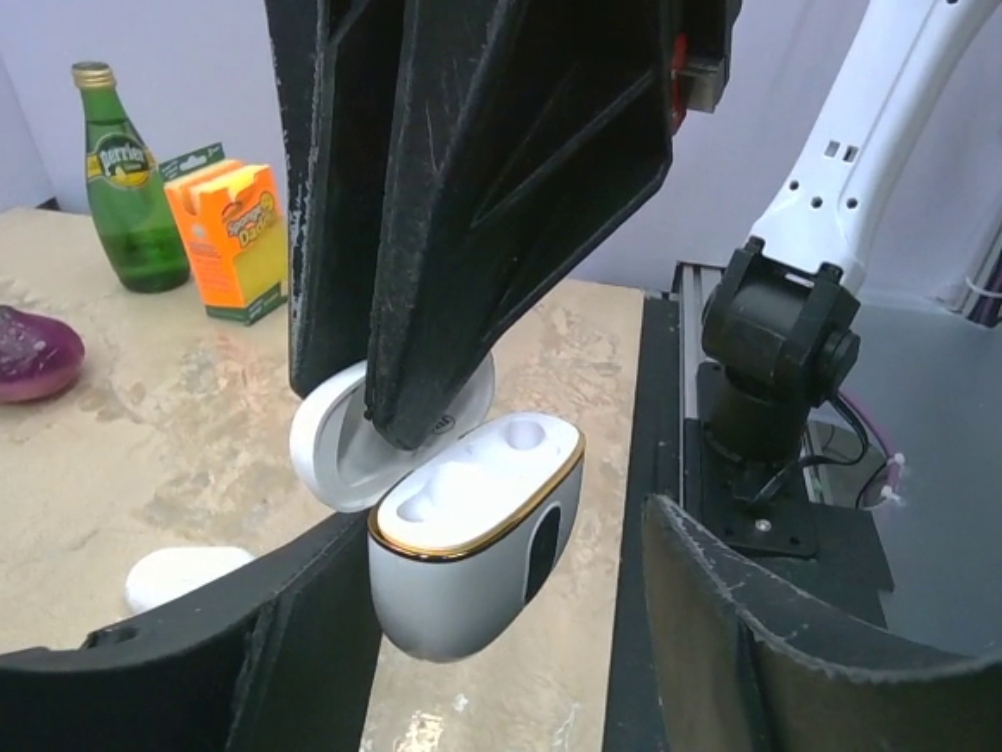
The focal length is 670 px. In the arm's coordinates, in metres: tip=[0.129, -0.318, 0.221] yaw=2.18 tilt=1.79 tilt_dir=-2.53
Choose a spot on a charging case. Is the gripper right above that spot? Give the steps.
Charging case: pixel (471, 513)
Going straight down, the gripper lands at: (517, 513)
Offset right in the picture ≈ -0.006 m
Offset up in the picture ≈ -0.030 m
Picture right, in the arm's axes = (cos(yaw), sin(yaw)) = (cos(2.18), sin(2.18)) = (-0.572, 0.820)
Picture up, in the arm's axes = (-sin(yaw), cos(yaw)) = (-0.820, -0.572)
Move = offset right × picture right + offset up × picture up = -0.006 × (-0.572, 0.820) + (-0.030) × (-0.820, -0.572) = (0.028, 0.012) m
Target = tip + move = (0.129, -0.318) + (0.028, 0.012) = (0.157, -0.306) m
Length of the move = √(0.028² + 0.012²) = 0.030 m
Lined up (within 0.02 m)? 0.030 ≥ 0.02, so no
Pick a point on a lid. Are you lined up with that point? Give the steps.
Lid: pixel (345, 464)
Going straight down, the gripper lands at: (517, 513)
Offset right in the picture ≈ -0.028 m
Offset up in the picture ≈ -0.022 m (measured in the arm's xy plane; from this camera angle, the point appears above the landing spot)
Picture right, in the arm's axes = (cos(yaw), sin(yaw)) = (cos(2.18), sin(2.18)) = (-0.572, 0.820)
Picture up, in the arm's axes = (-sin(yaw), cos(yaw)) = (-0.820, -0.572)
Move = offset right × picture right + offset up × picture up = -0.028 × (-0.572, 0.820) + (-0.022) × (-0.820, -0.572) = (0.034, -0.010) m
Target = tip + move = (0.129, -0.318) + (0.034, -0.010) = (0.163, -0.328) m
Length of the move = √(0.034² + (-0.010)²) = 0.035 m
Lined up (within 0.02 m)? 0.035 ≥ 0.02, so no
